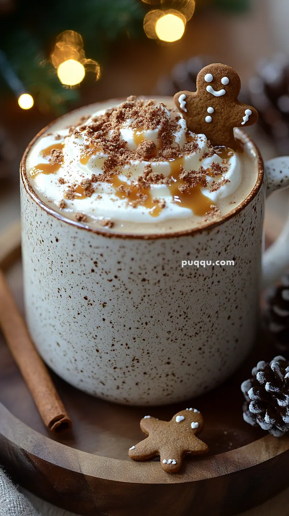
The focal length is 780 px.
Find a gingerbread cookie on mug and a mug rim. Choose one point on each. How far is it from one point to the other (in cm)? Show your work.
Gingerbread cookie on mug: pixel (215, 105), depth ≈ 29.8 cm
Mug rim: pixel (137, 236), depth ≈ 26.6 cm
Gap in the image plane ≈ 5.9 cm
Depth gap = 29.8 - 26.6 = 3.2 cm
Straight-line distance = sqrt(gap in the image plane^2 + depth gap^2) = sqrt(5.9^2 + 3.2^2) = 6.7 cm
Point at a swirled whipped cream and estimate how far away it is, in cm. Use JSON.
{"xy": [135, 168], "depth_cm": 28.5}
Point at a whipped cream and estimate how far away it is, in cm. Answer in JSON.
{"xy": [128, 174], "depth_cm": 28.5}
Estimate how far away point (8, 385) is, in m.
0.329
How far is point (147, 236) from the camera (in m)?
0.266
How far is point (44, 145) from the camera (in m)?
0.309
